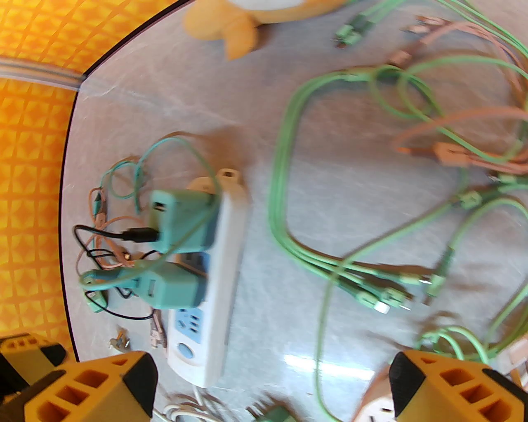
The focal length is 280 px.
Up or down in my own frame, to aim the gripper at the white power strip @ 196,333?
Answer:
down
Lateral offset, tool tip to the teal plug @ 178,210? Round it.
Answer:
left: 6 cm
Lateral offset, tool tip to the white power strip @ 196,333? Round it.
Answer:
left: 6 cm
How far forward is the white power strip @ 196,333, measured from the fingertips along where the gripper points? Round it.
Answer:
9 cm
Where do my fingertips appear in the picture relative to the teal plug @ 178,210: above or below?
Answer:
below
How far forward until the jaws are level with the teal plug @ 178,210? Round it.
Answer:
9 cm
